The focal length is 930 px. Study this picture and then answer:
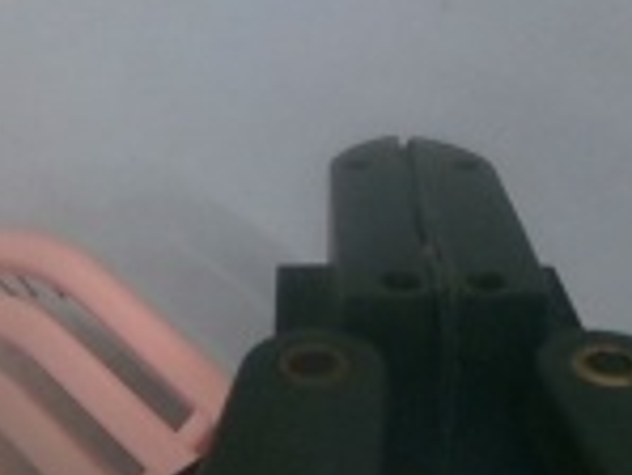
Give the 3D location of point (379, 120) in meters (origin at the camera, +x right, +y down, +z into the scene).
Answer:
(0.012, -0.022, 0.169)

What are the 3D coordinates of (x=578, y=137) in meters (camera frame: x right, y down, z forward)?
(0.047, -0.018, 0.165)

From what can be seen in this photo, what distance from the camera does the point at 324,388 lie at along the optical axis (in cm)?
6.9

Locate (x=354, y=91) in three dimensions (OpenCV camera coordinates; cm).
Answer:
(0.7, -2.8, 17.1)

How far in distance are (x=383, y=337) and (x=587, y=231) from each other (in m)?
0.091

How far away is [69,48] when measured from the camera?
0.587 feet

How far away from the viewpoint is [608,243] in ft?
0.520

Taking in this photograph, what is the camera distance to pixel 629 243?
15.8cm

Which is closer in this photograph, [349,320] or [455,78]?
[349,320]

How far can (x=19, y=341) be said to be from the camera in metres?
0.104

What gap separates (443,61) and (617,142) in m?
0.035

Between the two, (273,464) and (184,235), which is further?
(184,235)

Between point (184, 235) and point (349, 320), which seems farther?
point (184, 235)

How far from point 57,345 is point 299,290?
0.099 ft

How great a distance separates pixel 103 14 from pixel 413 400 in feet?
0.419

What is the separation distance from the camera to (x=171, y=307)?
6.39 inches

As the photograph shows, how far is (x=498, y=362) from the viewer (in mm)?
78

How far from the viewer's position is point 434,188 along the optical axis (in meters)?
0.095

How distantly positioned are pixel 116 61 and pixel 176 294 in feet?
0.159

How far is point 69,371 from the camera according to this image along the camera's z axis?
0.099m

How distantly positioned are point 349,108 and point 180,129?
32 mm
